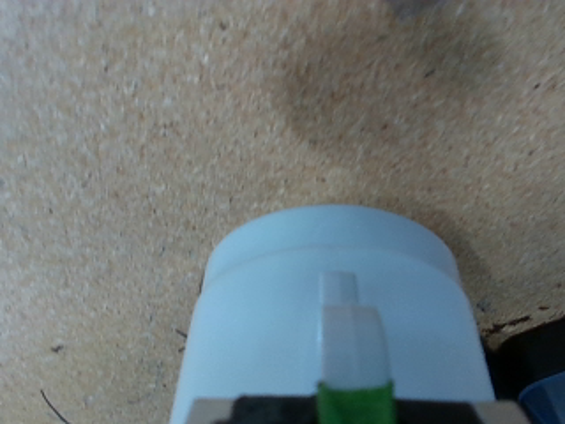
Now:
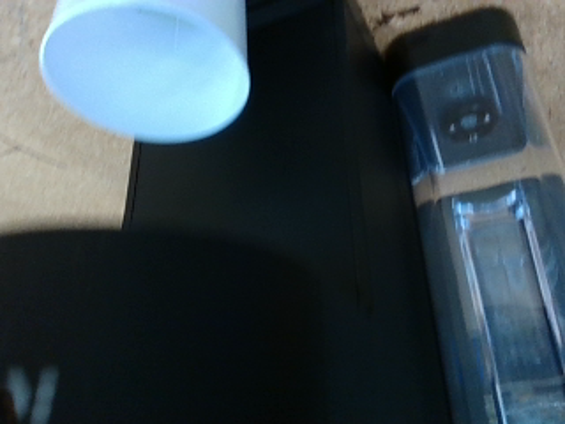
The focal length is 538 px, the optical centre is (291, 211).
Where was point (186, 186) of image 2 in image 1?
out of view
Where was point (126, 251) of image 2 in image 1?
out of view
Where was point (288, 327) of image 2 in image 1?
out of view
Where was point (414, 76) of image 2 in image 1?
[540, 383]
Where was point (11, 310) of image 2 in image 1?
out of view
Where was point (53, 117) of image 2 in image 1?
out of view
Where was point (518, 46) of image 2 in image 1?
out of view
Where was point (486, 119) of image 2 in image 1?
out of view
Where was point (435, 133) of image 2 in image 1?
out of view
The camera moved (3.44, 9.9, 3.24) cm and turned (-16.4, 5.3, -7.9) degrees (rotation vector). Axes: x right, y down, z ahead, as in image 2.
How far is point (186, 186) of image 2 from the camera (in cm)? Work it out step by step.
Same point in image 1: out of view, so can't triangulate
Depth by eye ≈ 24.8 cm
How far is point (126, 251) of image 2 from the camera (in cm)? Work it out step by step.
Same point in image 1: out of view, so can't triangulate
Depth by eye ≈ 11.2 cm
